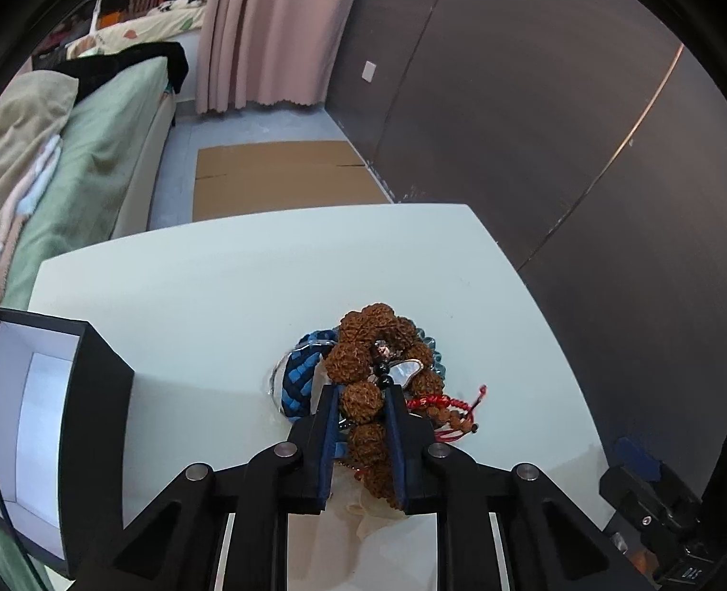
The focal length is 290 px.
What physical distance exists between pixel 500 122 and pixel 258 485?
76.9 cm

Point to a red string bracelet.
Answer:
(435, 400)

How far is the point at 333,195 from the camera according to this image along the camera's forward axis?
0.968 meters

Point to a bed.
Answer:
(100,143)

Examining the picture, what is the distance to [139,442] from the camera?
10.8 centimetres

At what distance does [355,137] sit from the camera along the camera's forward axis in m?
1.192

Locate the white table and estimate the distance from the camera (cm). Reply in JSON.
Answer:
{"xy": [215, 291], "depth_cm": 17.3}

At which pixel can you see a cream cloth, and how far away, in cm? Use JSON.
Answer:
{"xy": [374, 516], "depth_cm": 12.2}

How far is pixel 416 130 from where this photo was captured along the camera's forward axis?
0.830m

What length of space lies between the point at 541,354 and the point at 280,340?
0.205 m

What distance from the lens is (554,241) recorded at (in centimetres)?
51.2

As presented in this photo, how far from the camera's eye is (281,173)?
0.980 m

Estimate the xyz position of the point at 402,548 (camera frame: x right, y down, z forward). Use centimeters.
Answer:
(2.2, 13.3, 11.2)

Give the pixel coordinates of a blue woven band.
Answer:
[303,375]

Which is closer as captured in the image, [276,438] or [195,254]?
[276,438]

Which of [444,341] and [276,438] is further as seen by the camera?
[444,341]

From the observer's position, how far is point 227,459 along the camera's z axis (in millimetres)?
120

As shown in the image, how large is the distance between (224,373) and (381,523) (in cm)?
11.9

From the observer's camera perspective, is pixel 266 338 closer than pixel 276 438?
No

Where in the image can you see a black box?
[98,416]

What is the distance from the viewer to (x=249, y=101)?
4.163ft

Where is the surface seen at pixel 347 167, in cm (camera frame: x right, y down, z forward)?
(-6.1, -51.1, 109.7)

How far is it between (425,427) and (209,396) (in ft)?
0.376
